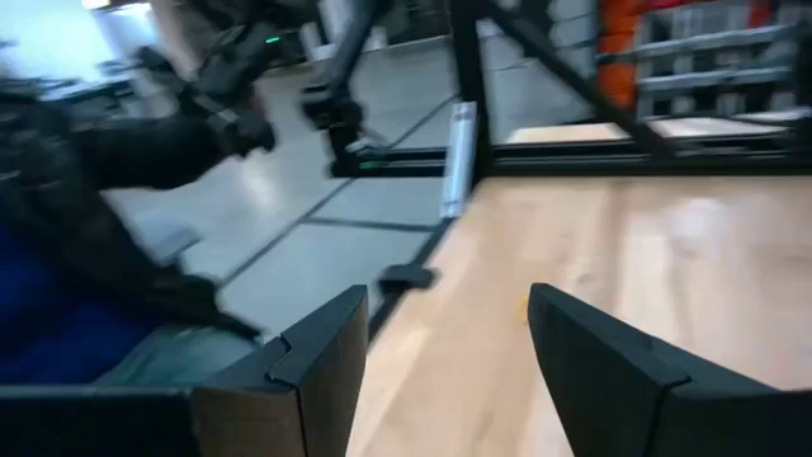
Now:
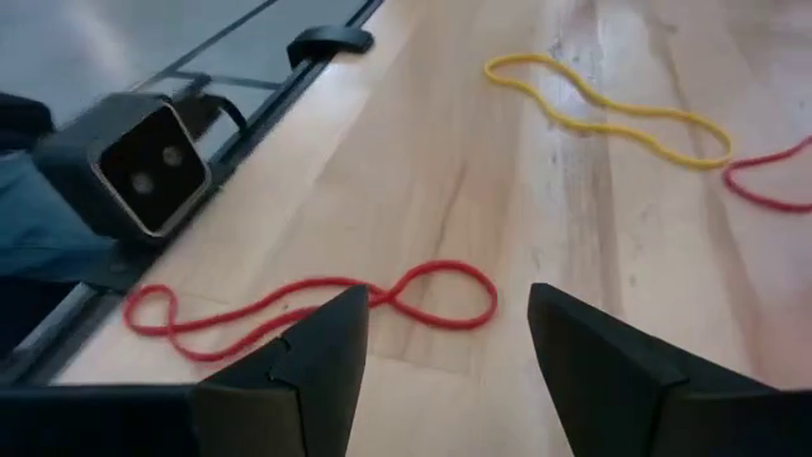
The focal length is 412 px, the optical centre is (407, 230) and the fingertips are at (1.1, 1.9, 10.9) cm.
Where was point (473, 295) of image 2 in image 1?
out of view
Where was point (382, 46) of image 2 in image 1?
[440, 283]
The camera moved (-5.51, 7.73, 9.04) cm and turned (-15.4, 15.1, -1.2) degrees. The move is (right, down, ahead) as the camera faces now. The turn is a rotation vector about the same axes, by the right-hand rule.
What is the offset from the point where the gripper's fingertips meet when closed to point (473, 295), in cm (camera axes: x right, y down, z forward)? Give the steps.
Match in image 1: out of view, so can't triangulate
Estimated depth: about 15.6 cm
Right of the camera = (x - centre x) * depth / focal length = (473 - 407) * 15.6 / 412 = 2.5 cm
Down from the camera = (y - centre y) * depth / focal length = (295 - 230) * 15.6 / 412 = 2.5 cm
Offset = (right, down, depth) - fingertips = (2.5, 2.5, 15.6) - (1.1, 1.9, 10.9) = (1.4, 0.6, 4.7) cm
Between the fingers? no
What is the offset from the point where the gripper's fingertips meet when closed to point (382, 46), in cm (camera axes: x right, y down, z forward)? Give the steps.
Match in image 1: (440, 283)
Lens distortion: small
With the camera's turn undone = (440, 283) rotated by (15.4, -15.1, 1.2) degrees = (330, 170)
Parallax in y = 170 - 46 = 124 px
Pixels from centre = 170 - 230 = -60 px
Depth = (focal length * move down - pixels from centre * move ahead) / parallax = (412 * 7.73 - (-60) * 9.04) / 124 = (3184.76 - (-542.4)) / 124 = 3727.16 / 124 = 30.1 cm
Right of the camera = (x - centre x) * depth / focal length = (382 - 407) * 30.1 / 412 = -1.8 cm
Down from the camera = (y - centre y) * depth / focal length = (46 - 230) * 30.1 / 412 = -13.4 cm
Offset = (right, down, depth) - fingertips = (-1.8, -13.4, 30.1) - (1.1, 1.9, 10.9) = (-2.9, -15.3, 19.2) cm
Between the fingers? no
